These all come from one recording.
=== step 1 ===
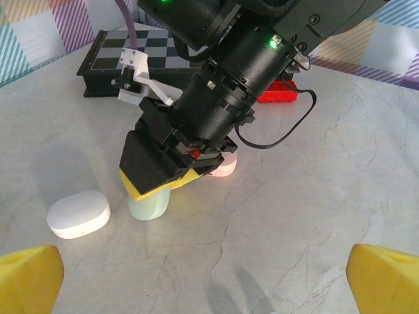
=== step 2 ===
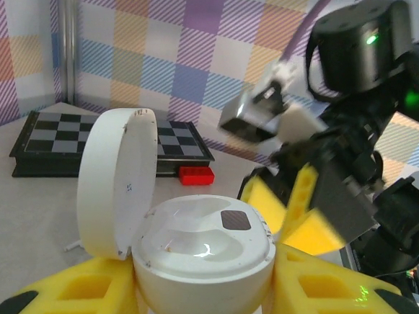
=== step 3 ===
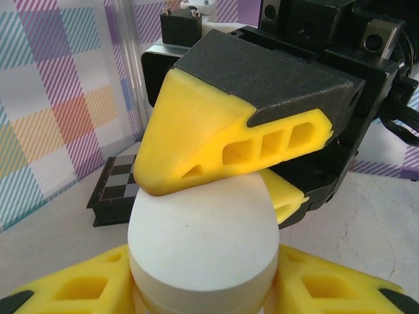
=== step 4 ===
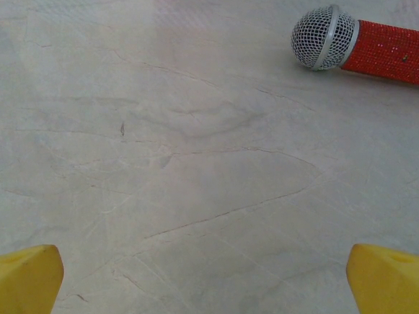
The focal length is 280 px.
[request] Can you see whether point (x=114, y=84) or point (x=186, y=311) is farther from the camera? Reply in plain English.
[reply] The more distant is point (x=114, y=84).
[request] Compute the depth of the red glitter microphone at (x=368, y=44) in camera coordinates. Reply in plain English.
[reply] It's 22.1 cm away.
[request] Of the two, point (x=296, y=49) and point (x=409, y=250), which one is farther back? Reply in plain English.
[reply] Point (x=296, y=49), it's more distant.
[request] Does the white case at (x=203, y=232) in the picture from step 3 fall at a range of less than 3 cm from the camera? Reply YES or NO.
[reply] NO
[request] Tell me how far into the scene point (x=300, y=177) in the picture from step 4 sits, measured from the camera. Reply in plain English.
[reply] Maybe 18.4 cm.
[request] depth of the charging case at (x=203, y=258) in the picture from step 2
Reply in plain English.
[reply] Roughly 6.6 cm from the viewpoint.
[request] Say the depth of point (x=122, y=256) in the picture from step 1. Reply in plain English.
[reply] It's about 27.2 cm away.
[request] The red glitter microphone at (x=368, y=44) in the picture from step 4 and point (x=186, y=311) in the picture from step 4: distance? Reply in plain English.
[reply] I get 22.7 cm.
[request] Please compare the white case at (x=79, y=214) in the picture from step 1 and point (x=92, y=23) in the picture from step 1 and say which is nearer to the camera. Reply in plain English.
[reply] I'd say the white case at (x=79, y=214) in the picture from step 1.
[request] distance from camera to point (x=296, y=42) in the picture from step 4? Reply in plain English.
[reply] 23.5 cm or so.
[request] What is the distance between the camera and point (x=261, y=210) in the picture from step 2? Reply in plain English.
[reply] 25.5 cm from the camera.
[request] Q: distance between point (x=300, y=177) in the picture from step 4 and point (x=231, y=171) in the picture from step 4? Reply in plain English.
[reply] It comes to 4.5 cm.
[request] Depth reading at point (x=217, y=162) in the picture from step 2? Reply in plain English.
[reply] Approximately 65.3 cm.
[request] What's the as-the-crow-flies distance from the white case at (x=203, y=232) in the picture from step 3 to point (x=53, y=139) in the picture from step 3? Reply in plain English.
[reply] 61.0 cm
